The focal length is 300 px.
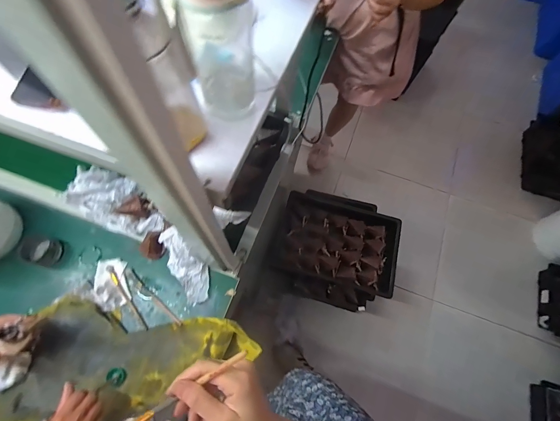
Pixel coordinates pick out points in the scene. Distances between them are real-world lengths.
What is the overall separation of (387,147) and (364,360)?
1101 mm

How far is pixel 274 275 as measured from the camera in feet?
4.264

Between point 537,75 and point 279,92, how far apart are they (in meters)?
1.893

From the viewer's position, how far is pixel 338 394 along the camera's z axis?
22.31 inches

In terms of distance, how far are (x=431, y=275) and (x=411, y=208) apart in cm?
33.7

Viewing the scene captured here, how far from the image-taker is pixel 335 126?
1.390m

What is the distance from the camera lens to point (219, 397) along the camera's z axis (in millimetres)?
280

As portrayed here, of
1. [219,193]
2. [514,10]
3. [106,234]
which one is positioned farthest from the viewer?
[514,10]

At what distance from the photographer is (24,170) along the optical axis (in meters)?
0.871

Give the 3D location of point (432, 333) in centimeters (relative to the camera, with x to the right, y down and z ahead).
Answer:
(66.6, 53.5, 129.8)

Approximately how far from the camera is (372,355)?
138.9 centimetres

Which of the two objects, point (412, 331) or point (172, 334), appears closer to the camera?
point (172, 334)

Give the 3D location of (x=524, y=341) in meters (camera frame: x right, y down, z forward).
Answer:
(0.987, 0.527, 1.197)

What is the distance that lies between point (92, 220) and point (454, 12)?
1834 millimetres

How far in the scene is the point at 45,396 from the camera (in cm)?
55.6

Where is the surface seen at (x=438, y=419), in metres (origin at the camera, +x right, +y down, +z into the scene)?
(0.632, 0.829, 1.181)

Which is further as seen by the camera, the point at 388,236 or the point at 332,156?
the point at 332,156

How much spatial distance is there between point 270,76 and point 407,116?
59.92 inches

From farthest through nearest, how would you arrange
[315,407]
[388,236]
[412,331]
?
[412,331] > [388,236] > [315,407]

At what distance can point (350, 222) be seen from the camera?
1151 millimetres

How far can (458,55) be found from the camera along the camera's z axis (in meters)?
1.765

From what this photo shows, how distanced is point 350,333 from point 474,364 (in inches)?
20.23

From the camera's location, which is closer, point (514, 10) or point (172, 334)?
point (172, 334)
